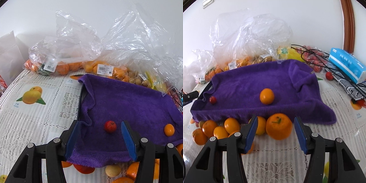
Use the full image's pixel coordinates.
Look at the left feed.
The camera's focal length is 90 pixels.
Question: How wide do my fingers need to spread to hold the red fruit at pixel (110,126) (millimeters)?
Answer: 24 mm

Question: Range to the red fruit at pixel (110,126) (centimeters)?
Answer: 17.0 cm

